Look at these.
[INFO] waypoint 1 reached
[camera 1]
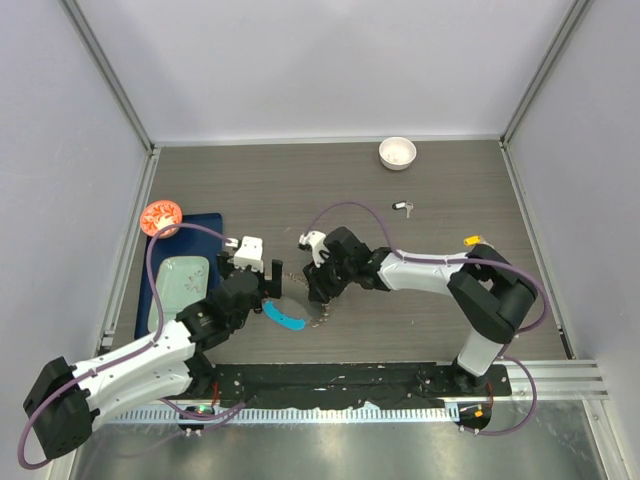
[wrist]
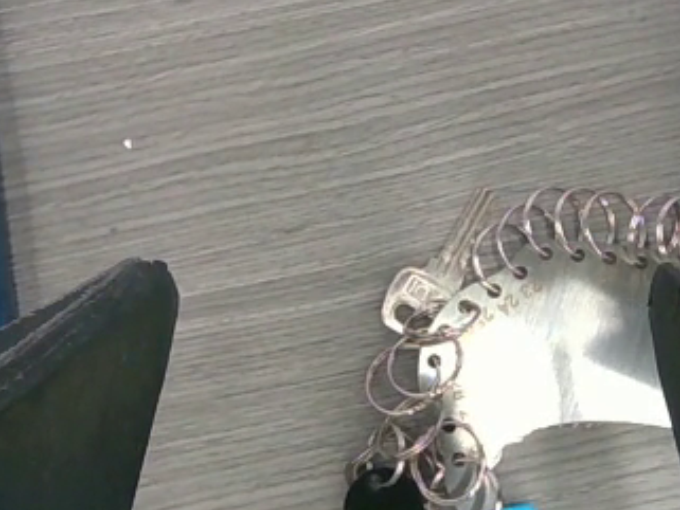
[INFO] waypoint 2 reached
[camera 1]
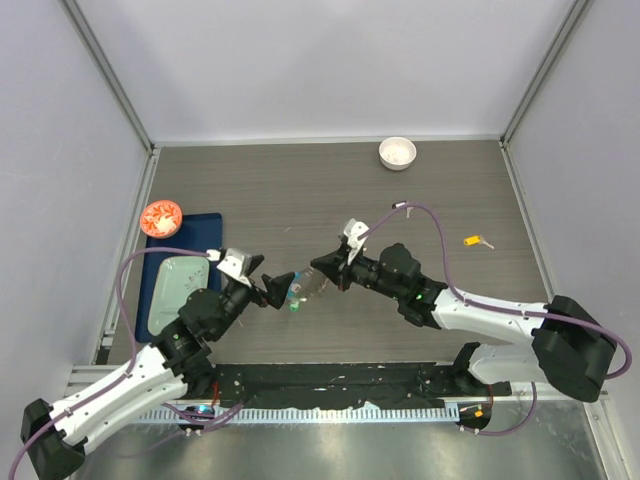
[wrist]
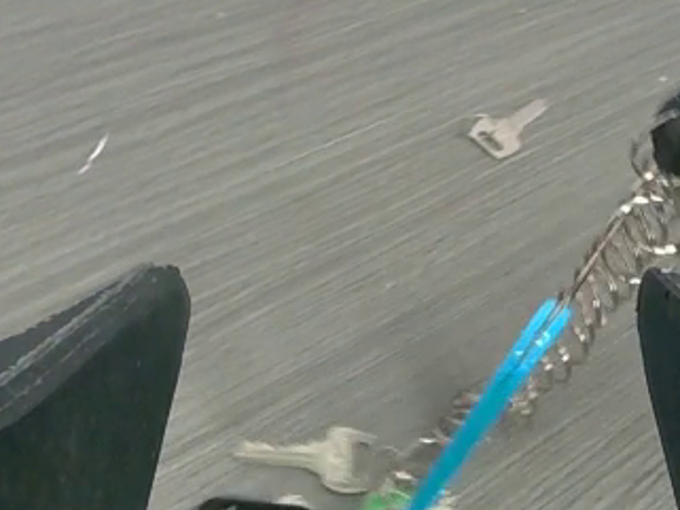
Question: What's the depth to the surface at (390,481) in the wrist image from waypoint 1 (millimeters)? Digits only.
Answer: 237

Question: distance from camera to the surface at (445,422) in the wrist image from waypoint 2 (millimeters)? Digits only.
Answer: 328

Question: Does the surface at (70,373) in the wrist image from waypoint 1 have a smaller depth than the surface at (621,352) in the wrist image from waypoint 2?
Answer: Yes

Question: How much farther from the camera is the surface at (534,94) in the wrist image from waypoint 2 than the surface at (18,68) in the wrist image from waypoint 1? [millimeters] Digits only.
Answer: 147

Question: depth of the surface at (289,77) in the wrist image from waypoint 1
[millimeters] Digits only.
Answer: 274

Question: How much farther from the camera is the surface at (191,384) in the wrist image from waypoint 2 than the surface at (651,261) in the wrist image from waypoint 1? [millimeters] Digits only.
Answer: 86

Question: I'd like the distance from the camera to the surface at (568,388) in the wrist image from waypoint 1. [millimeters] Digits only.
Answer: 241

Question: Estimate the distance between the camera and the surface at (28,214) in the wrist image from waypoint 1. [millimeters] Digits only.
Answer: 275

